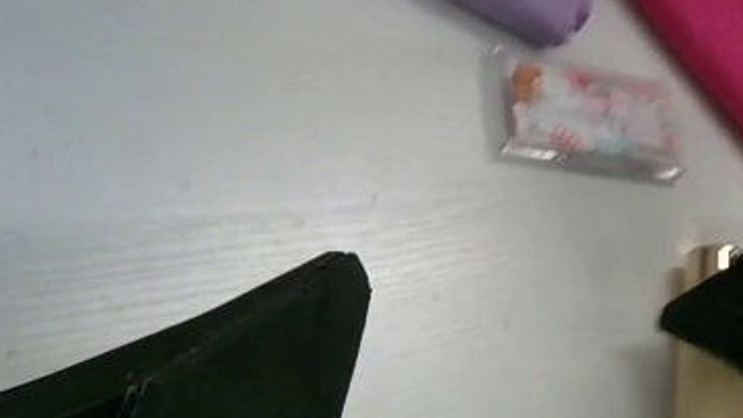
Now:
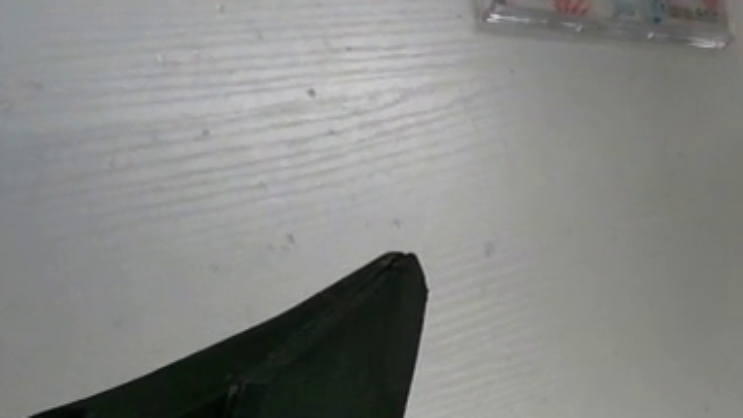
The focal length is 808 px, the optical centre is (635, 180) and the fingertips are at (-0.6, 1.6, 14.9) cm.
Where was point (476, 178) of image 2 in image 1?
[496, 266]
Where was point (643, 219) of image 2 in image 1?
[624, 303]
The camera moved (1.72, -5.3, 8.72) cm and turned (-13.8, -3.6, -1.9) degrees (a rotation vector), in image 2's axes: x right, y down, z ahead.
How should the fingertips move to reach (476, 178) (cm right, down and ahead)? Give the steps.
Match in image 1: (496, 266)
Lens distortion: small
Without the rotation = (496, 266) rotated by (13.8, 3.6, 1.9) degrees = (548, 67)
Parallax in y = 67 - 178 = -111 px
Pixels from centre = 67 - 180 = -113 px
Depth = (focal length × move down - pixels from centre × move ahead) / parallax = (808 × (-5.3) - (-113) × 8.72) / (-111) = (-4282.4 - (-985.36)) / (-111) = -3297.04 / (-111) = 29.7 cm
Right of the camera = (x - centre x) × depth / focal length = (476 - 635) × 29.7 / 808 = -5.8 cm
Down from the camera = (y - centre y) × depth / focal length = (178 - 180) × 29.7 / 808 = -0.1 cm
From the fingertips = (right, down, depth) - fingertips = (-5.8, -0.1, 29.7) - (-0.6, 1.6, 14.9) = (-5.2, -1.7, 14.8) cm
Between the fingers? no
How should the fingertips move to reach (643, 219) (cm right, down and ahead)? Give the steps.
Match in image 1: (624, 303)
Lens distortion: small
Without the rotation = (624, 303) rotated by (13.8, 3.6, 1.9) degrees = (674, 108)
Parallax in y = 108 - 219 = -111 px
Pixels from centre = 108 - 180 = -72 px
Depth = (focal length × move down - pixels from centre × move ahead) / parallax = (808 × (-5.3) - (-72) × 8.72) / (-111) = (-4282.4 - (-627.84)) / (-111) = -3654.56 / (-111) = 32.9 cm
Right of the camera = (x - centre x) × depth / focal length = (643 - 635) × 32.9 / 808 = 0.3 cm
Down from the camera = (y - centre y) × depth / focal length = (219 - 180) × 32.9 / 808 = 1.6 cm
From the fingertips = (right, down, depth) - fingertips = (0.3, 1.6, 32.9) - (-0.6, 1.6, 14.9) = (0.9, 0.0, 18.0) cm
Between the fingers? no
